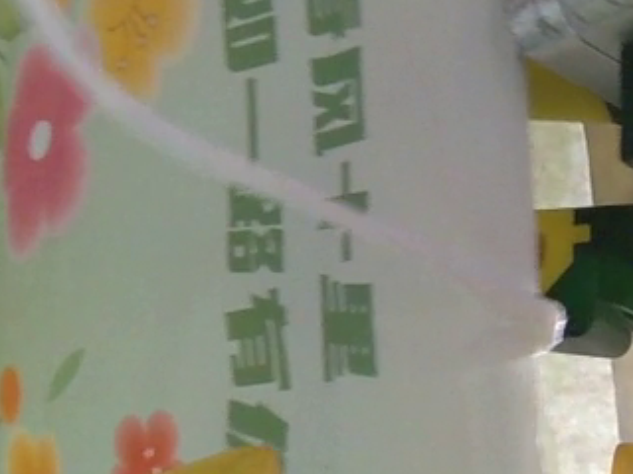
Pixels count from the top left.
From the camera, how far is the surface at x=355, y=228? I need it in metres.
0.137

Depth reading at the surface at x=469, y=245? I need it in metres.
0.119

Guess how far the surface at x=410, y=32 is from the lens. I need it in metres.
0.130

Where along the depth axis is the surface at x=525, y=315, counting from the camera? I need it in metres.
0.113

